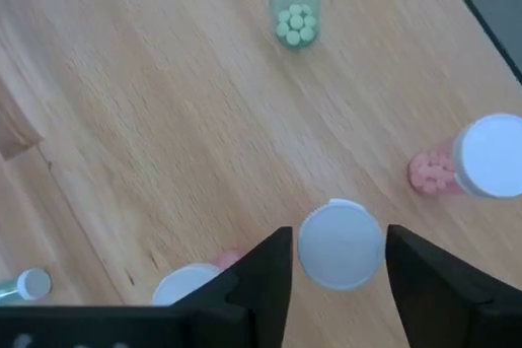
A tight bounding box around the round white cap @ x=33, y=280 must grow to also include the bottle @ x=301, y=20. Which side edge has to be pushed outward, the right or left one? right
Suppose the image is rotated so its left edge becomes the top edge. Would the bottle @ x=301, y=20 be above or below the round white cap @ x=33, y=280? below
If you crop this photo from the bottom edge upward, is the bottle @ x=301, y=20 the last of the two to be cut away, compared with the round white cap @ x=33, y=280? yes
